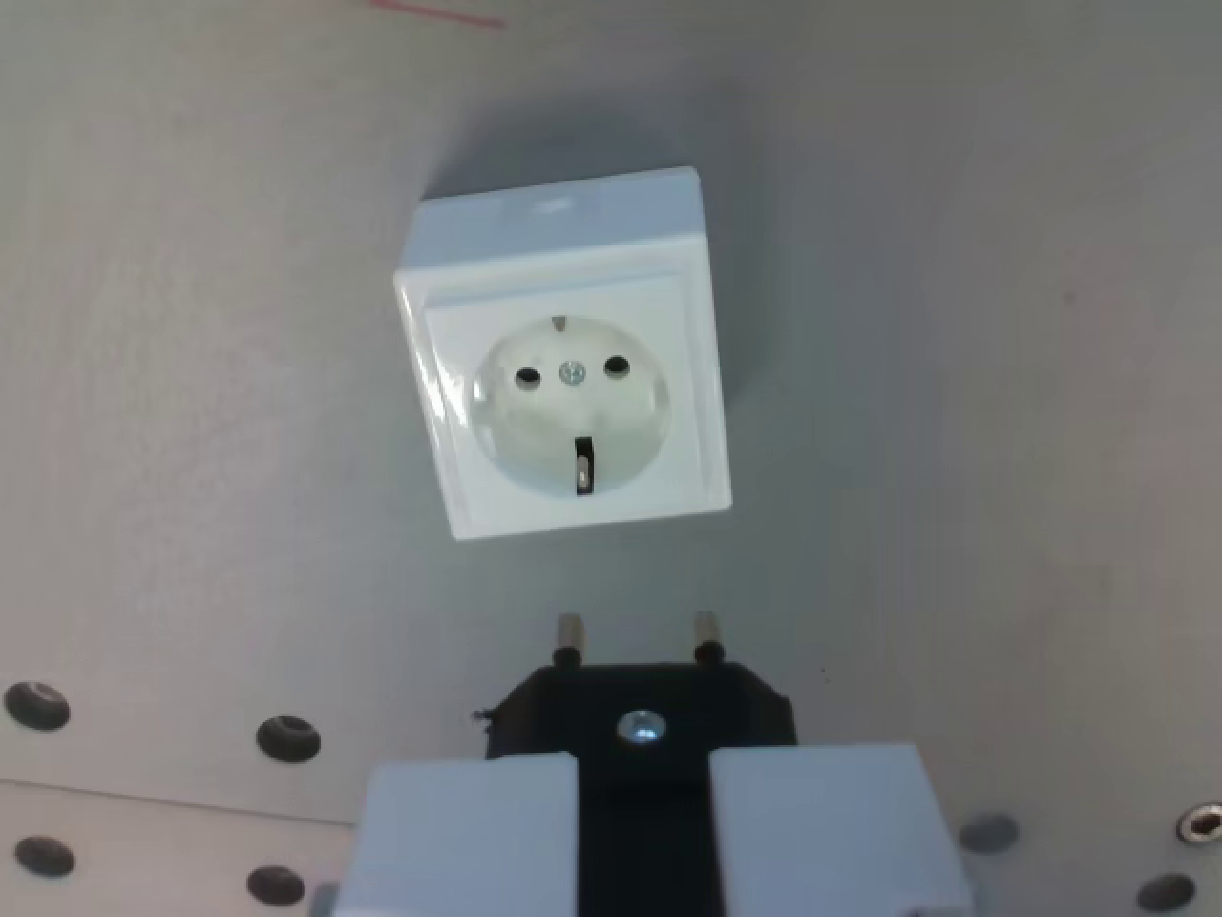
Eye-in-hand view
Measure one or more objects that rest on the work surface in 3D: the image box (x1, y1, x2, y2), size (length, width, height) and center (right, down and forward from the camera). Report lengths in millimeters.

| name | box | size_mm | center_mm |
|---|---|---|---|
| white power socket | [395, 168, 731, 539] | [60, 59, 51] | [-8, -24, 251] |

